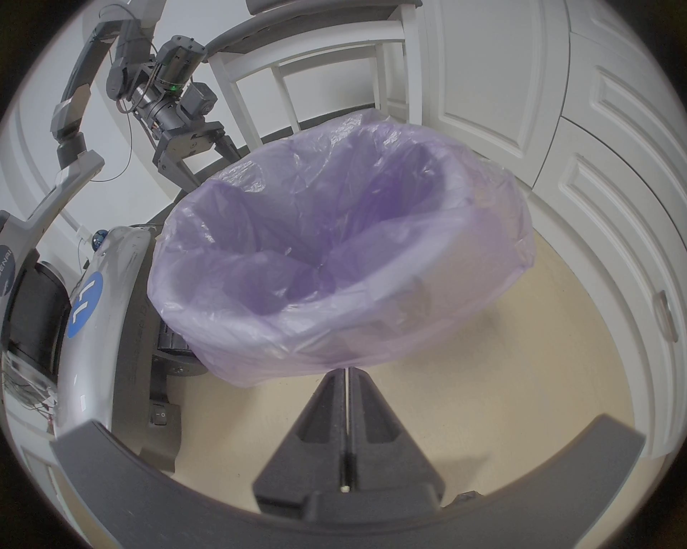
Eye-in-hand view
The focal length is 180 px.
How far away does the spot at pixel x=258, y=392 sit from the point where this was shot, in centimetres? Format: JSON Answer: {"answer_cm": 25.8}
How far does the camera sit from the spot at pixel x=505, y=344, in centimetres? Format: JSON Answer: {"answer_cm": 22.5}
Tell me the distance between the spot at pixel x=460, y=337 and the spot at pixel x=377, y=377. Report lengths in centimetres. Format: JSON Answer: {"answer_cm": 14.5}
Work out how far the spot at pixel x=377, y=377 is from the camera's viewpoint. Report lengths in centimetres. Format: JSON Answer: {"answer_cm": 25.1}
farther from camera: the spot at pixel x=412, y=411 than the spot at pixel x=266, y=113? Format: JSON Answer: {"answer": false}
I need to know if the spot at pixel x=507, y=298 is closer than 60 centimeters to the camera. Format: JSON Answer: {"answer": true}
